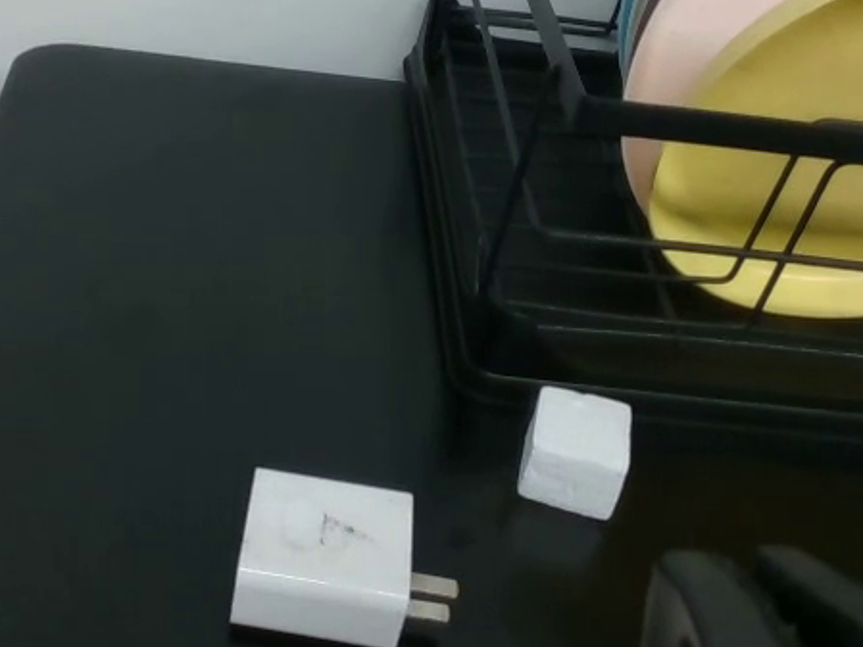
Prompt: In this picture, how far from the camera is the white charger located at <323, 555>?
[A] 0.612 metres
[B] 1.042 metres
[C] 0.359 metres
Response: [C] 0.359 metres

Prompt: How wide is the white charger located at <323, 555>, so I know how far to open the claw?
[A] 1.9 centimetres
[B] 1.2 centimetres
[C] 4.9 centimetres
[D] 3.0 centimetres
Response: [C] 4.9 centimetres

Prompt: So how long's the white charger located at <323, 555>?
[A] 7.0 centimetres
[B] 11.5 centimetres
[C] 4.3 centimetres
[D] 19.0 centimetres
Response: [A] 7.0 centimetres

